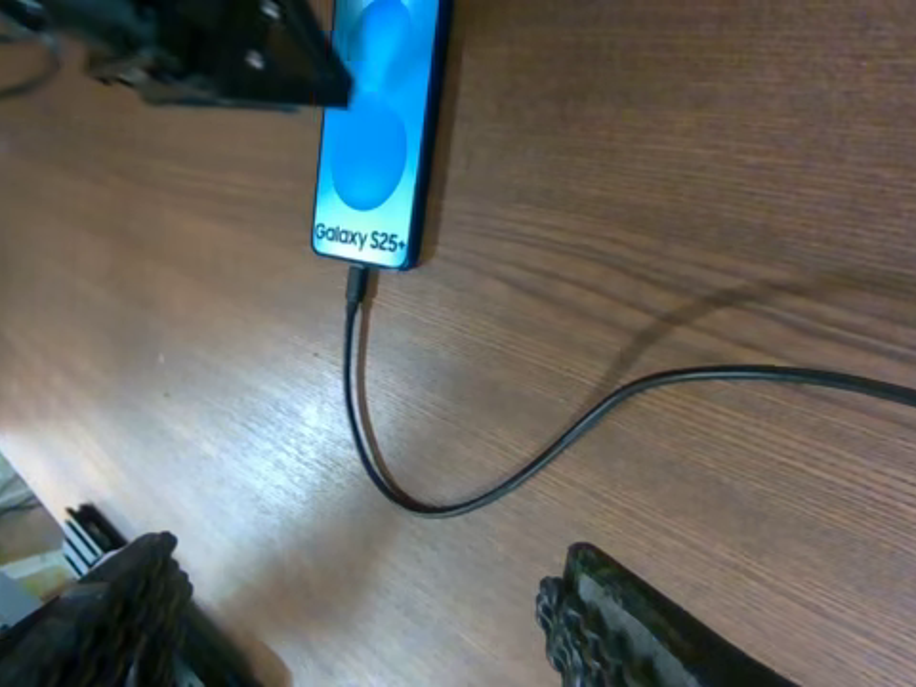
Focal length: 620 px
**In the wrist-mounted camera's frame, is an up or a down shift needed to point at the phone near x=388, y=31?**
up

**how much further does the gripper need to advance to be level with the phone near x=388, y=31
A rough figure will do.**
27 cm

